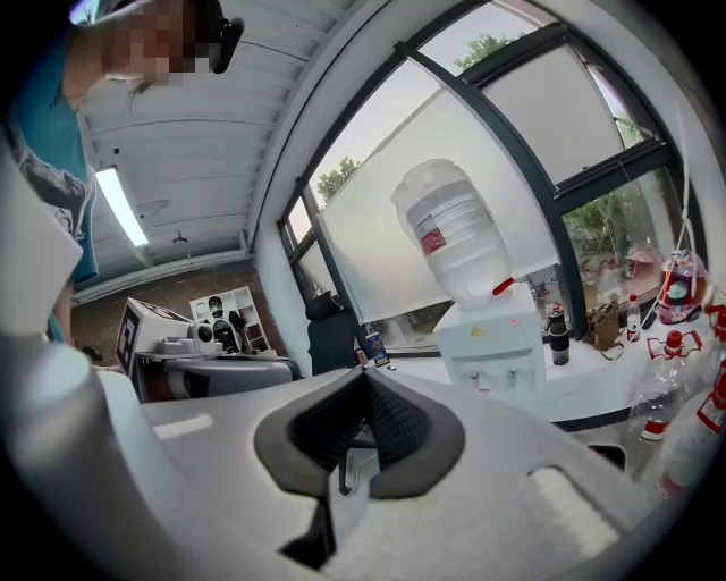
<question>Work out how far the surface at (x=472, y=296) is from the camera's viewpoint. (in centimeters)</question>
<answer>~43.6 centimeters</answer>
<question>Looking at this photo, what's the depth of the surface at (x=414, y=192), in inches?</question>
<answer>~18.0 inches</answer>
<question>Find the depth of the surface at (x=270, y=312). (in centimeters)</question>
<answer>~280.7 centimeters</answer>
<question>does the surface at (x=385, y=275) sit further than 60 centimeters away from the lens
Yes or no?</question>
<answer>yes</answer>
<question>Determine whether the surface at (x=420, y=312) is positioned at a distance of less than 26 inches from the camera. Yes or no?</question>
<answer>no</answer>
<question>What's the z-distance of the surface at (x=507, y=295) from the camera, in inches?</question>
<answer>~16.8 inches</answer>
